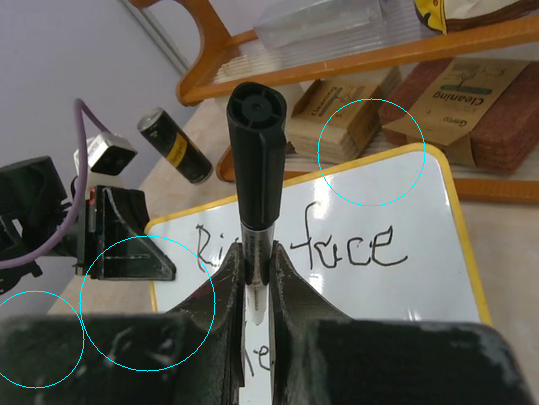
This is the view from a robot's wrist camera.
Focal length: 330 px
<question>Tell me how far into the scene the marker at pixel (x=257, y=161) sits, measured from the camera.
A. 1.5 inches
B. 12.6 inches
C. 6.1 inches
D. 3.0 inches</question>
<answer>D.</answer>
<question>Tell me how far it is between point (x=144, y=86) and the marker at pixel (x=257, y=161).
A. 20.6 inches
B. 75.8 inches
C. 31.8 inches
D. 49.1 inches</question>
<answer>C.</answer>
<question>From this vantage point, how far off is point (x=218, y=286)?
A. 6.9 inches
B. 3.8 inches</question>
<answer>B.</answer>
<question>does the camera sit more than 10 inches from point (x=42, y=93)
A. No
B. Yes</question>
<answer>B.</answer>
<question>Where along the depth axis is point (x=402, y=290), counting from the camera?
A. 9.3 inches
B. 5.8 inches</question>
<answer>A.</answer>
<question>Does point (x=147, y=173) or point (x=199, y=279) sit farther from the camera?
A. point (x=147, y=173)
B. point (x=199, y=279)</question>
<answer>A.</answer>
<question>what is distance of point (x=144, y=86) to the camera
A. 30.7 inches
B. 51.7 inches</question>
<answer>A.</answer>
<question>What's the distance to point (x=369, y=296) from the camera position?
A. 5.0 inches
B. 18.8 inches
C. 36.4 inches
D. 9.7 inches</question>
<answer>D.</answer>
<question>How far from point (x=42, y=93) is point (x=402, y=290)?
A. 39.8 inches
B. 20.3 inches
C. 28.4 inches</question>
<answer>C.</answer>
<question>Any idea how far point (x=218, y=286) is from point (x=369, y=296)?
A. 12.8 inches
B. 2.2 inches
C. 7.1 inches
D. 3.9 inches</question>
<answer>C.</answer>
